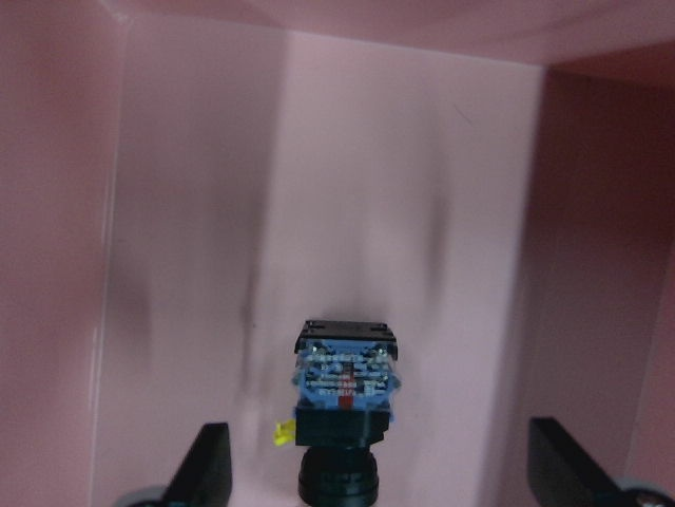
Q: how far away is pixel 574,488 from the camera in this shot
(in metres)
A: 0.117
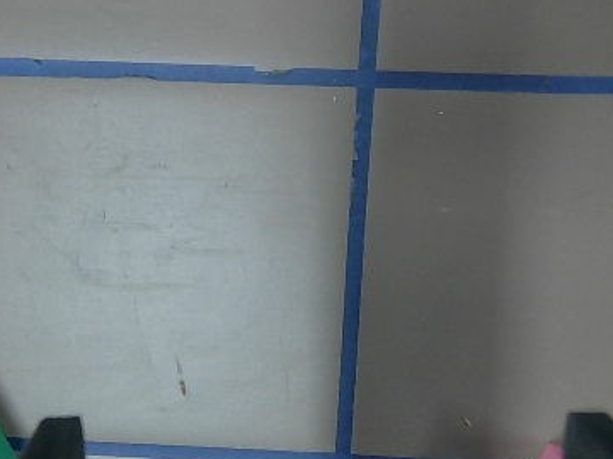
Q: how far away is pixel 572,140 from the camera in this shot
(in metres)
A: 0.460
